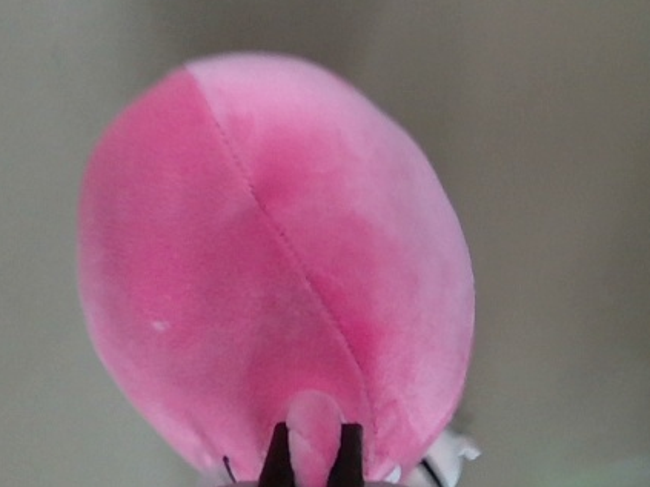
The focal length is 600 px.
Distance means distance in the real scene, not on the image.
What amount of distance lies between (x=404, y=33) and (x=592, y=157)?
206 mm

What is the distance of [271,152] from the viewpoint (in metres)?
0.172

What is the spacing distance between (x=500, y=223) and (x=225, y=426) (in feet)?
1.295

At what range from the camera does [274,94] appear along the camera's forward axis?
0.588ft

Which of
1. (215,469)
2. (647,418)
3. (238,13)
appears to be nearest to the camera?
(215,469)

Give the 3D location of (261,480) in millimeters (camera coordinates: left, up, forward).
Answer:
(14, -52, 131)

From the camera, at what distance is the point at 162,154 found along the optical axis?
170 millimetres

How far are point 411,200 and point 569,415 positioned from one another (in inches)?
23.45

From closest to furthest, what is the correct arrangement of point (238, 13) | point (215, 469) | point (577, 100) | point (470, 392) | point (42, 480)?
point (215, 469) → point (238, 13) → point (577, 100) → point (42, 480) → point (470, 392)

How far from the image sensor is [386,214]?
174 mm

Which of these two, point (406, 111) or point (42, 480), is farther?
point (42, 480)

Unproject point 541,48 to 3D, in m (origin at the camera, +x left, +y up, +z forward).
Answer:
(-0.160, 0.144, 0.429)

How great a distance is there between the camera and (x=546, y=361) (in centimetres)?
61.3

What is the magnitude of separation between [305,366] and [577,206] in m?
0.425

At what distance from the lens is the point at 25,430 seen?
508mm

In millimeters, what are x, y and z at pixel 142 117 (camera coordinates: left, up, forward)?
(53, 36, 174)

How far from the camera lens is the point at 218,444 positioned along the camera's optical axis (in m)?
0.159

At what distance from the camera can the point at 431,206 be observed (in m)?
0.179

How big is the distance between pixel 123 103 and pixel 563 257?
1.304ft

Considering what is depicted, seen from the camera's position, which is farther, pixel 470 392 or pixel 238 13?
pixel 470 392

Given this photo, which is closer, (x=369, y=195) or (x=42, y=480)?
(x=369, y=195)

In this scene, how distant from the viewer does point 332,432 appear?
141mm

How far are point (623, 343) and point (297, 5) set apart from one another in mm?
495
